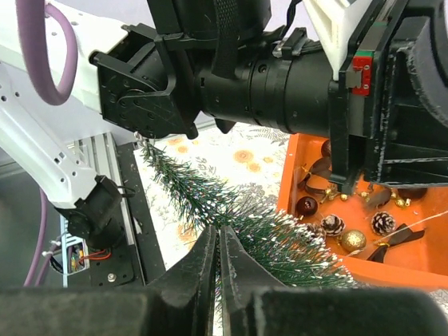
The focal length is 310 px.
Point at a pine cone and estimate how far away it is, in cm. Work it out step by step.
Location: (331, 224)
Edges: (328, 215), (337, 234)
Size in pixels = √((337 - 328)² + (234 - 215)²) = 21 px
Real size ≈ 3.4 cm
Distance = focal length · real size / size in pixels = 310 · 3.4 / 21 = 50.2 cm
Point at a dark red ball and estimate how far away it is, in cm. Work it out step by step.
Location: (307, 207)
Edges: (304, 216), (309, 196)
Size in pixels = √((309 - 304)² + (216 - 196)²) = 21 px
Real size ≈ 3.7 cm
Distance = focal length · real size / size in pixels = 310 · 3.7 / 21 = 54.6 cm
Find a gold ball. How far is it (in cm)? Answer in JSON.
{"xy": [352, 240], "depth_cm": 50.2}
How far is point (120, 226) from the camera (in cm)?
56.6
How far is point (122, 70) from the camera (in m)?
0.220
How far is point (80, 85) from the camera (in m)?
0.238
